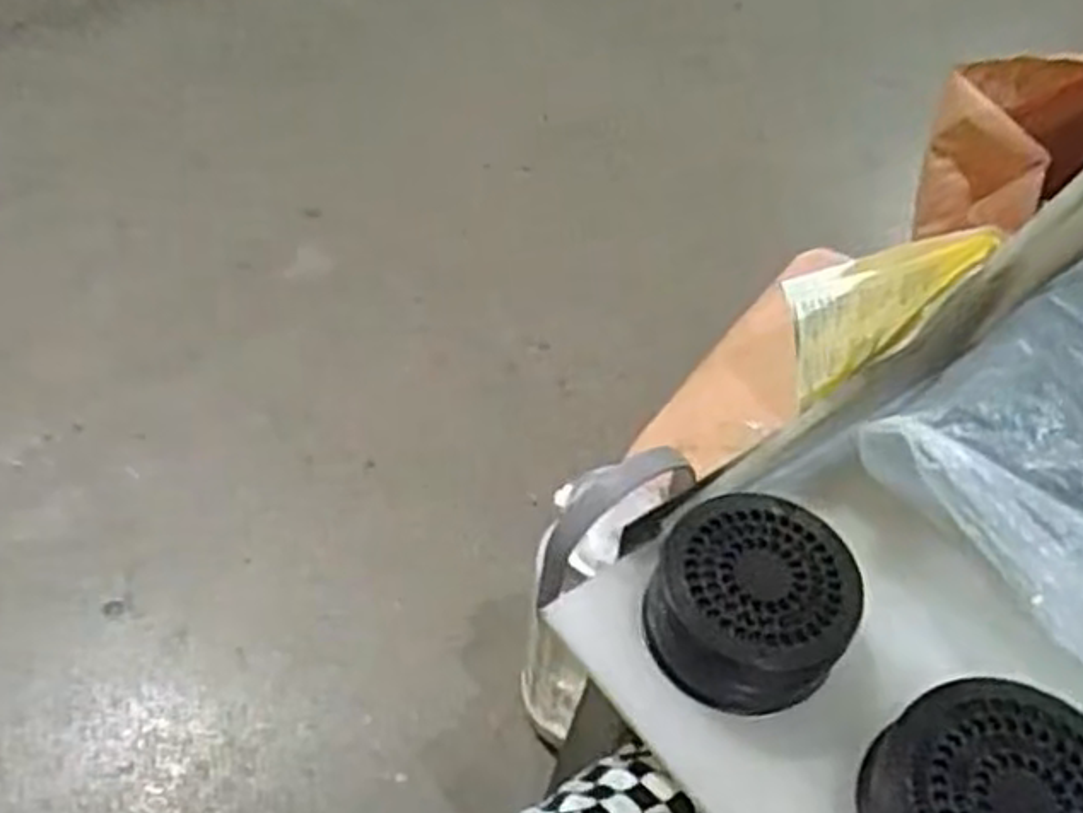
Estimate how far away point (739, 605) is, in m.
0.554
